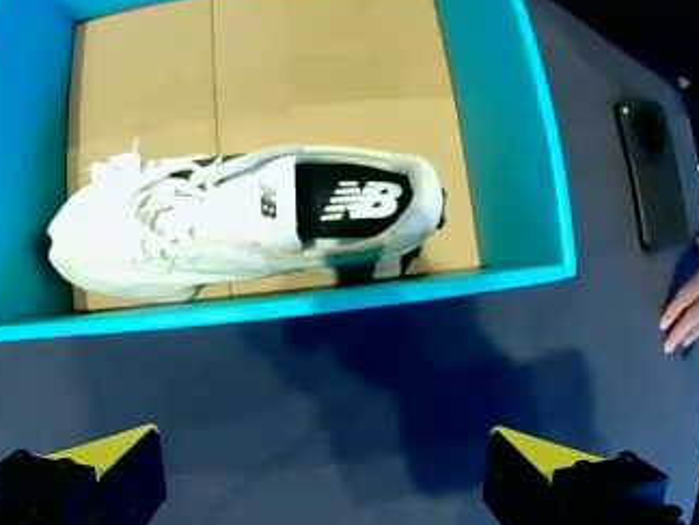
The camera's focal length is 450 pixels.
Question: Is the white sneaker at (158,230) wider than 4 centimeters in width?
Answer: Yes.

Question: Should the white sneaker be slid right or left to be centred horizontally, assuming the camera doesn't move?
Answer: right

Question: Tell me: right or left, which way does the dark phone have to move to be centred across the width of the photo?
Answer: left

